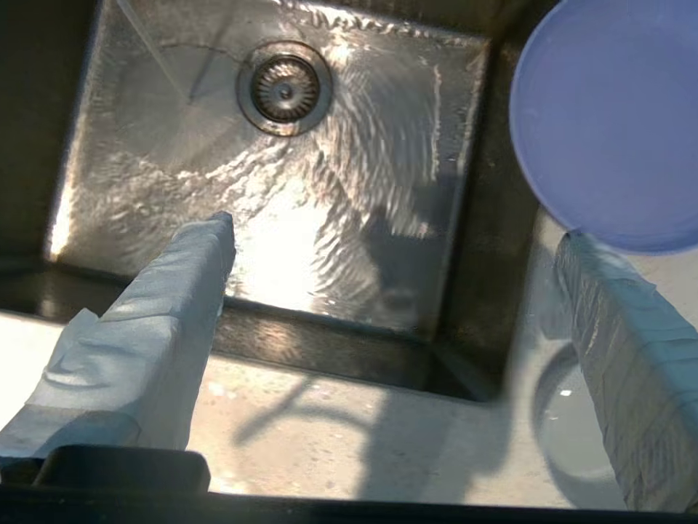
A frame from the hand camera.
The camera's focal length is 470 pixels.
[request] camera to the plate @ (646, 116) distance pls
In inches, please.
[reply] 13.7
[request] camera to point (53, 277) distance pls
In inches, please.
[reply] 20.1
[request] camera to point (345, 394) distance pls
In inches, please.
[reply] 13.9
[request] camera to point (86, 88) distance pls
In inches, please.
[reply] 23.2
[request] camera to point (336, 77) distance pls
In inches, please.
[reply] 23.6
